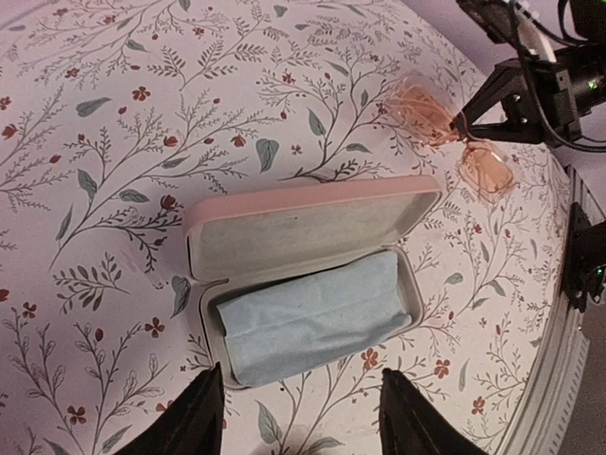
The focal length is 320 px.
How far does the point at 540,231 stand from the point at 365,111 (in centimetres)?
28.9

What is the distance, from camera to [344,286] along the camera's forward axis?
0.728 feet

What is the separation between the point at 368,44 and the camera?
14.69 inches

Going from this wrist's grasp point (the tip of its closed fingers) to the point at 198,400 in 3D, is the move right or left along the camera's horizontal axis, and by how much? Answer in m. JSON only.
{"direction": "left", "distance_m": 0.027}

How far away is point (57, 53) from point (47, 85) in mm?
47

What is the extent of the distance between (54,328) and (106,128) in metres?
0.158

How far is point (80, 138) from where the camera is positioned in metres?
0.212

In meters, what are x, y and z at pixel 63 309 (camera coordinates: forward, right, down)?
(0.168, -0.155, 0.057)

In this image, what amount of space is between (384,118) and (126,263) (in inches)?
10.99

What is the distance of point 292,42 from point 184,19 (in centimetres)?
12.5

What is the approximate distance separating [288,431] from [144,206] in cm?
18.5

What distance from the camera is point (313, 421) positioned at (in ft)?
0.633

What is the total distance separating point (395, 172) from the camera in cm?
29.7

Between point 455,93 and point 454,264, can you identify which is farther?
point 455,93

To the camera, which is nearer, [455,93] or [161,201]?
[161,201]

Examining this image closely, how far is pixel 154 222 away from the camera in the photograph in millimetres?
210

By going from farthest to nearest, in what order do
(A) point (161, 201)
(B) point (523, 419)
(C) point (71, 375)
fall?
(B) point (523, 419), (A) point (161, 201), (C) point (71, 375)

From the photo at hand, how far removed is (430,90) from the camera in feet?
1.236

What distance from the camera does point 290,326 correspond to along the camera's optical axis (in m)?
0.207

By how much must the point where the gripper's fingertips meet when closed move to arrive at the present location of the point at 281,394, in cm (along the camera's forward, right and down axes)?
(10.1, -1.3, 6.3)

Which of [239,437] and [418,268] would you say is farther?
[418,268]

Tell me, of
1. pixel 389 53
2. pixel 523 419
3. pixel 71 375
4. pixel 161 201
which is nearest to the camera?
pixel 71 375

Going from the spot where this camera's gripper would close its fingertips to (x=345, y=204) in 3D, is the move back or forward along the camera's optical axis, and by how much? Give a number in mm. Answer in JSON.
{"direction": "forward", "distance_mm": 75}

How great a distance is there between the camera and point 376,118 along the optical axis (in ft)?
1.043

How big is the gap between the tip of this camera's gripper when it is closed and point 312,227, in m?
0.104

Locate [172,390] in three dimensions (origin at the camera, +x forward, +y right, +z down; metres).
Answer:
(0.174, -0.080, 0.105)

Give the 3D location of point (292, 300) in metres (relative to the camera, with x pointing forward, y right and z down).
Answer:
(0.211, -0.005, 0.052)
